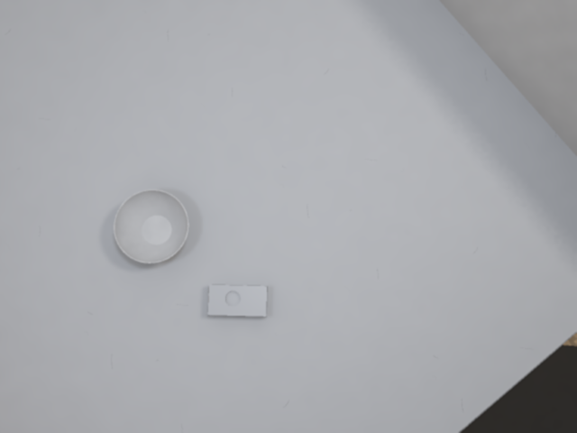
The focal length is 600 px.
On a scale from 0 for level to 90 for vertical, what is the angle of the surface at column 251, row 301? 0°.
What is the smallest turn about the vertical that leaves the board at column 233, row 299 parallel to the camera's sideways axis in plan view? 1°.
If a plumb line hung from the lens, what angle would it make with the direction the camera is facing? 10°.
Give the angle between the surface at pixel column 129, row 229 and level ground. 48°.
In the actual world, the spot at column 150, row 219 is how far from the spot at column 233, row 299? 164 millimeters.
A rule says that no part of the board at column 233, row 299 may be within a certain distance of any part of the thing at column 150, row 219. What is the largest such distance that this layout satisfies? 62 millimeters.
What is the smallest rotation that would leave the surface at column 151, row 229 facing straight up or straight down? 0°.
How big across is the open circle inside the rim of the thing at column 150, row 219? 97 millimeters.
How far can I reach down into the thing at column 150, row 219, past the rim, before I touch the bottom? 36 millimeters.
